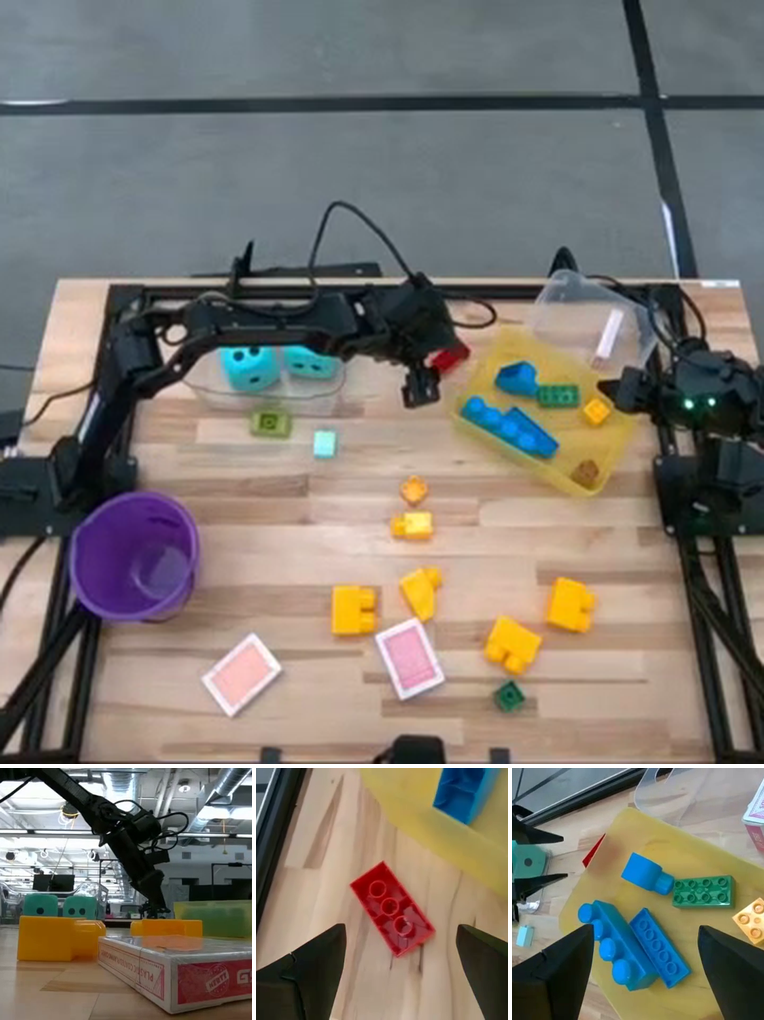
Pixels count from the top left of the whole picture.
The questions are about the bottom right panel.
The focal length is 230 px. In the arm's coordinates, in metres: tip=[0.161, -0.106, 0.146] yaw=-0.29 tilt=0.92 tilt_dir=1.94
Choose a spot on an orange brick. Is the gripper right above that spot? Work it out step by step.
Orange brick: pixel (760, 919)
Spot straight below the gripper: (736, 952)
Gap right in the image ≈ 0.030 m
Gap up in the image ≈ 0.027 m
Image right, in the arm's axes = (cos(yaw), sin(yaw)) = (cos(-0.29), sin(-0.29)) = (0.958, -0.286)
Image up, in the arm's axes = (-sin(yaw), cos(yaw)) = (0.286, 0.958)
Move = gap right × image right + gap up × image up = 0.030 × (0.958, -0.286) + 0.027 × (0.286, 0.958) = (0.036, 0.017) m
New position = tip + move = (0.161, -0.106) + (0.036, 0.017) = (0.197, -0.089) m
Length of the move = √(0.036² + 0.017²) = 0.040 m
Lined up (within 0.02 m)? 0.040 ≥ 0.02, so no
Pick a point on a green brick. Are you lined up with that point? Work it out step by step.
Green brick: pixel (702, 890)
Spot straight below the gripper: (736, 952)
Gap right in the image ≈ -0.020 m
Gap up in the image ≈ 0.065 m
Image right, in the arm's axes = (cos(yaw), sin(yaw)) = (cos(-0.29), sin(-0.29)) = (0.958, -0.286)
Image up, in the arm's axes = (-sin(yaw), cos(yaw)) = (0.286, 0.958)
Move = gap right × image right + gap up × image up = -0.020 × (0.958, -0.286) + 0.065 × (0.286, 0.958) = (-0.001, 0.068) m
New position = tip + move = (0.161, -0.106) + (-0.001, 0.068) = (0.160, -0.038) m
Length of the move = √((-0.001)² + 0.068²) = 0.068 m
Lined up (within 0.02 m)? 0.068 ≥ 0.02, so no
